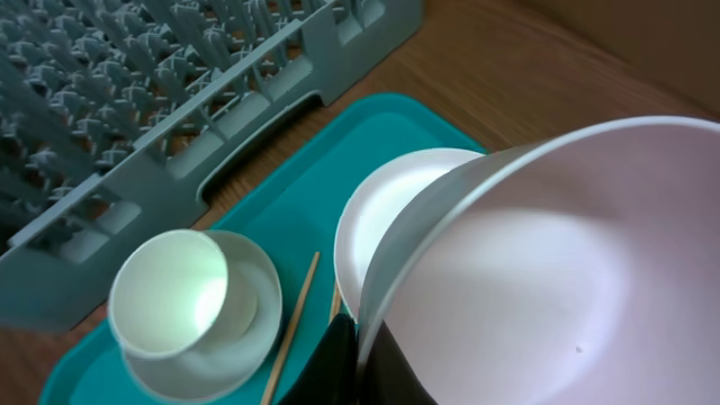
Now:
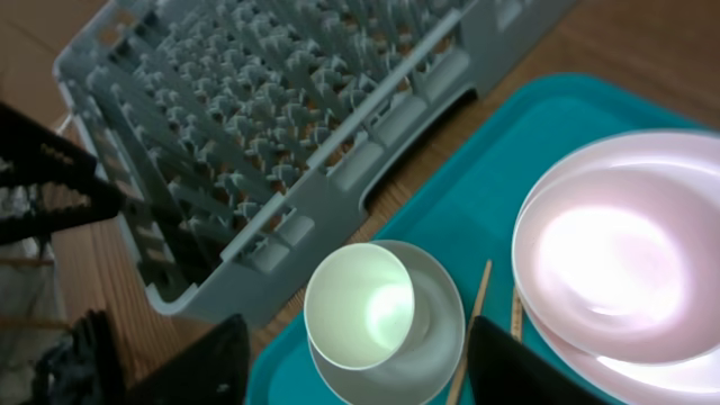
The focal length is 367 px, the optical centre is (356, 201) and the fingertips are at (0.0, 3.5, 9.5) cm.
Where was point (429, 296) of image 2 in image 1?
[256, 287]
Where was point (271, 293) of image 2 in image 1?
[85, 288]
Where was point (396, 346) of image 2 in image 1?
[206, 330]
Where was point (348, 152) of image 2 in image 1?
[191, 143]
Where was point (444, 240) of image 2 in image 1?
[278, 234]
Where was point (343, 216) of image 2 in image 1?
[178, 206]
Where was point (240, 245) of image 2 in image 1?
[39, 229]
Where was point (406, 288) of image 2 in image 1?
[223, 273]
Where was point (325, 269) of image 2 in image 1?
[139, 255]
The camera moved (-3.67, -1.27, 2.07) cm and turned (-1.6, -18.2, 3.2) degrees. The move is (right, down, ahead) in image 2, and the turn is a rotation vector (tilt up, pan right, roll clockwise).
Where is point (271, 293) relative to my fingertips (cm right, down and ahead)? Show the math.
Same point in image 1: (85, 288)
Lens distortion: small, but there's too little parallax to triangulate reliably
Depth by eye ≈ 32.8 cm
Right of the camera = (x − centre x) × depth ÷ focal length = (271 − 356) × 32.8 ÷ 367 = -7.6 cm
Down from the camera = (y − centre y) × depth ÷ focal length = (293 − 201) × 32.8 ÷ 367 = 8.2 cm
From the fingertips = (right, down, depth) − fingertips = (-7.6, 8.2, 32.8) − (0.0, 3.5, 9.5) = (-7.6, 4.7, 23.3) cm
Is that point where the fingertips would close? no
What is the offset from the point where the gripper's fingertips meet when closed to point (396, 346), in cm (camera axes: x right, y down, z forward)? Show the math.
Same point in image 1: (206, 330)
Lens distortion: small
Without the rotation = (206, 330) rotated by (1.6, 18.2, -3.2) degrees = (337, 314)
Disparity in x = 337 − 396 = -59 px
Pixels from centre = 337 − 356 = -19 px
Depth = (focal length × move right − pixels from centre × move ahead) ÷ disparity = (367 × (-3.67) − (-19) × 2.07) ÷ (-59) = (-1346.89 − (-39.33)) ÷ (-59) = -1307.56 ÷ (-59) = 22.2 cm
Right of the camera = (x − centre x) × depth ÷ focal length = (396 − 356) × 22.2 ÷ 367 = 2.4 cm
Down from the camera = (y − centre y) × depth ÷ focal length = (346 − 201) × 22.2 ÷ 367 = 8.8 cm
From the fingertips = (right, down, depth) − fingertips = (2.4, 8.8, 22.2) − (0.0, 3.5, 9.5) = (2.4, 5.3, 12.7) cm
Is that point where the fingertips would close? no
